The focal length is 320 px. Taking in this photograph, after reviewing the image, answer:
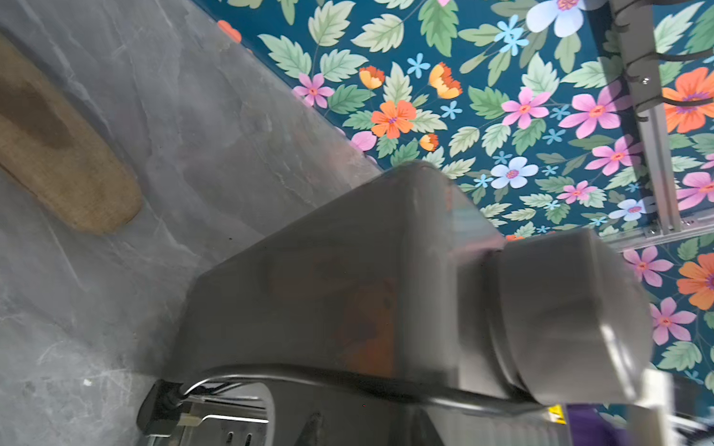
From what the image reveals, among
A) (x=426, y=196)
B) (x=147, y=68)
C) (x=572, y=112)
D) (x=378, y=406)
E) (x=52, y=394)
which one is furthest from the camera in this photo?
(x=572, y=112)

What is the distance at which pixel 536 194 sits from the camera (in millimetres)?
670

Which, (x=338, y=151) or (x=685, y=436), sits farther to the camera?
(x=338, y=151)

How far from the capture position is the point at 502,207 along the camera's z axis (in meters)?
0.71

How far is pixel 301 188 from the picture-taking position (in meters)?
0.46

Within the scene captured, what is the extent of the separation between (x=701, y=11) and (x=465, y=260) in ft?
1.65

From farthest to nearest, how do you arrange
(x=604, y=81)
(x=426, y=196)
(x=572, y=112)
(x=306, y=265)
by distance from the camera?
(x=572, y=112), (x=604, y=81), (x=306, y=265), (x=426, y=196)

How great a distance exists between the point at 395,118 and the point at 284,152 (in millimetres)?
203

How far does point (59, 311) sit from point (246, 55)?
1.172 feet

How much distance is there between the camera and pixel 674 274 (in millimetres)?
667

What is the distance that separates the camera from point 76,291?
260mm

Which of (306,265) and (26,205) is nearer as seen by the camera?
(306,265)

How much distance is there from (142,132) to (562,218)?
0.80 meters

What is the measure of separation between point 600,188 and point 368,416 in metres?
0.74

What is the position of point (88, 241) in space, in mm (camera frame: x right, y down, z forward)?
(-219, 15, 275)

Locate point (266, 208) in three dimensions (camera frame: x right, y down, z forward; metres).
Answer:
(-0.112, -0.016, 0.410)

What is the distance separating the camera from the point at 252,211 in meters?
0.40

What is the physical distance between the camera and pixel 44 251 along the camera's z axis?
10.02 inches

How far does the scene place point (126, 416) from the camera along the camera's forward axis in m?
0.25

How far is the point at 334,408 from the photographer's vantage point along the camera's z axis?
0.12m

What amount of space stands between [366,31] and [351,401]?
45.2cm

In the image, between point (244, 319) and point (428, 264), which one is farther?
point (244, 319)

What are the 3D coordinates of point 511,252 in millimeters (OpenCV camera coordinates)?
(72, 13, 143)
